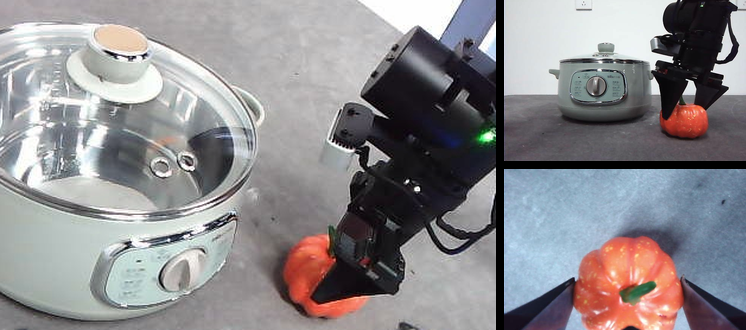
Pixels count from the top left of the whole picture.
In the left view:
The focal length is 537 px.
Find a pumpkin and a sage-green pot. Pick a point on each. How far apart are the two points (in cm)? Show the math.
Pumpkin: pixel (305, 281), depth ≈ 48.6 cm
Sage-green pot: pixel (63, 247), depth ≈ 36.1 cm
Difference across the image ≈ 18.7 cm
Depth difference = 48.6 − 36.1 = 12.5 cm
Total distance = √(difference across the image² + depth difference²) = √(18.7² + 12.5²) = 22.5 cm
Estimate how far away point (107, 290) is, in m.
0.38
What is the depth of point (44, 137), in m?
0.49
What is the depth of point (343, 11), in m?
1.11
